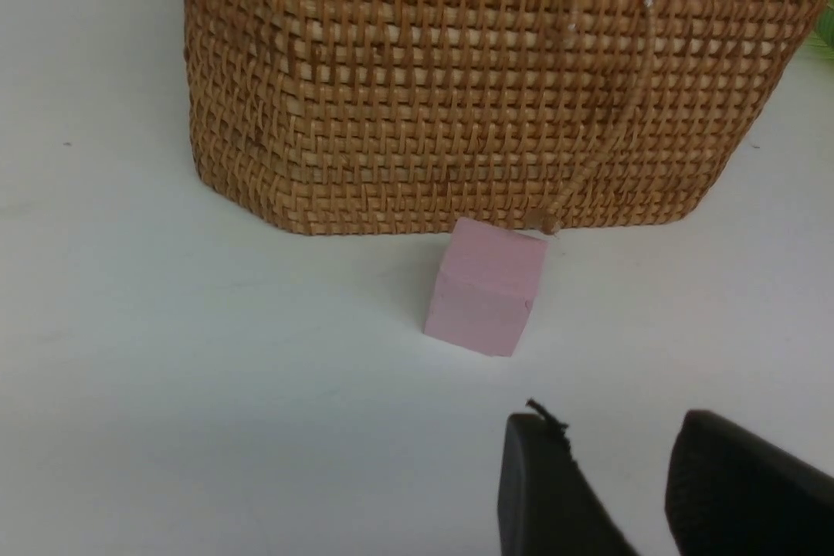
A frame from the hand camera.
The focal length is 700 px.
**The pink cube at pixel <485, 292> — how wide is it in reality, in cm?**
~3.4 centimeters

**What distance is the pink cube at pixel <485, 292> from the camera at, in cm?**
~24.5 centimeters

